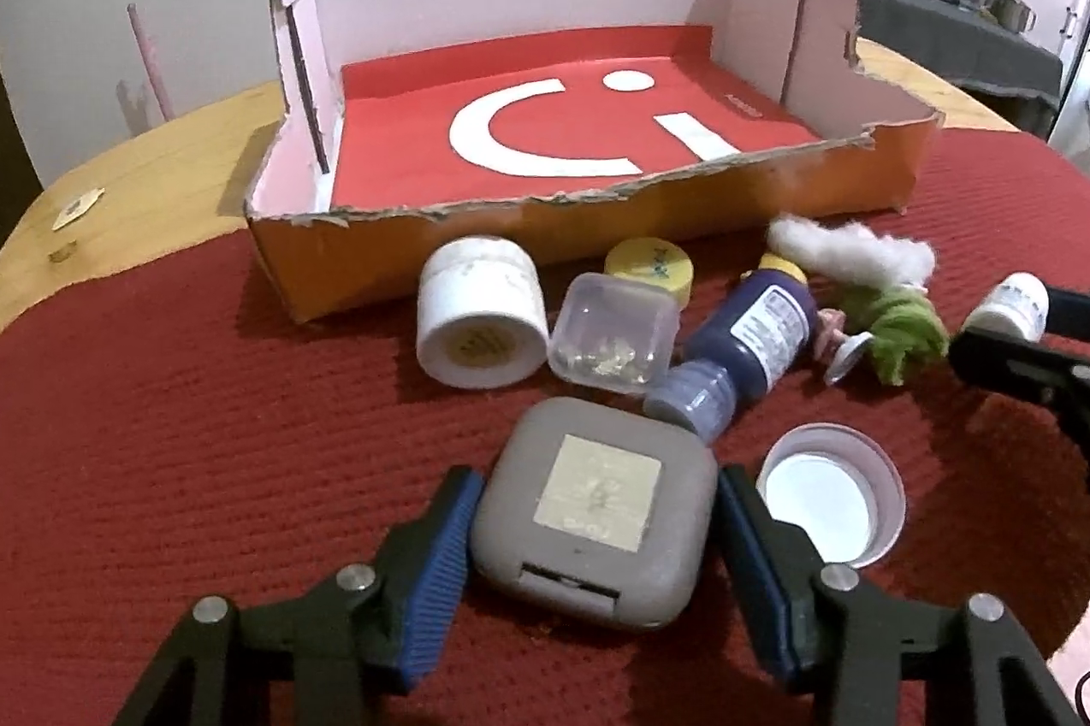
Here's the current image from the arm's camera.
To move the yellow lid at column 654, row 262 onto the spot where the white jar at column 478, row 319 is, which way and how far in camera left/right, up/down and forward/back?
=> 1.9 inches left / 0.8 inches down / 1.7 inches back
To put the yellow lid at the grey case at column 630, row 574, which way in the frame must it move? Answer with up or down.
=> down
Does the white jar measure wider than 0.61 inches?
=> yes
i need to know: does the yellow lid go farther from the camera or closer to the camera when it's moved to the grey case at column 630, row 574?
=> closer
